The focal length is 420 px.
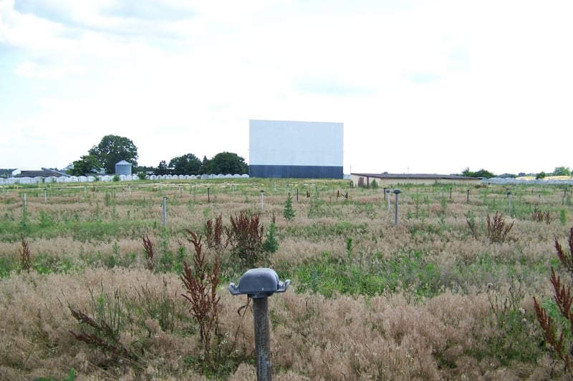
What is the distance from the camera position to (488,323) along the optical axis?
15.2 ft

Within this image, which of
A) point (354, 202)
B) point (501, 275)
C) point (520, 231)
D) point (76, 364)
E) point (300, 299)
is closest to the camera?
point (76, 364)

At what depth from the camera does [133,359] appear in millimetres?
4262

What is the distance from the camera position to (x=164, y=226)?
1202cm

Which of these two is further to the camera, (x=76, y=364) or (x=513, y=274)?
(x=513, y=274)

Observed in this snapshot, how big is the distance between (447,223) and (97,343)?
400 inches

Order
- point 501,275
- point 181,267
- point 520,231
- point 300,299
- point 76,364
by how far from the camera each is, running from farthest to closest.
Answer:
point 520,231 → point 181,267 → point 501,275 → point 300,299 → point 76,364

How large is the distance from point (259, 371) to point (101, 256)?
6345 millimetres

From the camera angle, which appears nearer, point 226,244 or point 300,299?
point 300,299

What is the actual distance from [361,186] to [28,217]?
3044 centimetres

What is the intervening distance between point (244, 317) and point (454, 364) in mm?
2260

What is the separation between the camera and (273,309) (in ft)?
17.1

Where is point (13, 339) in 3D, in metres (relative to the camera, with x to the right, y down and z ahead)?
(-2.85, 1.56, 4.44)

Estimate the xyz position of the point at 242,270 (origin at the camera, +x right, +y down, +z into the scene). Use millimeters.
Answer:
(-834, 1519, 8039)

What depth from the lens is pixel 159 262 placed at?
27.0 feet

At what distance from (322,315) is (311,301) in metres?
0.40

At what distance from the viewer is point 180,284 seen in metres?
6.18

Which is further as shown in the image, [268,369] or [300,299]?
[300,299]

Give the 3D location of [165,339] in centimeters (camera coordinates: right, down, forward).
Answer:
(-128, 158, 449)

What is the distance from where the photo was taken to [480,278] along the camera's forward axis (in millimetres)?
6523

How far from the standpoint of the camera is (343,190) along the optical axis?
3144 cm

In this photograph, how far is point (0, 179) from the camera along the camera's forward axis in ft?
210

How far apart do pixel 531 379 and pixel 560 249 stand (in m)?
1.85
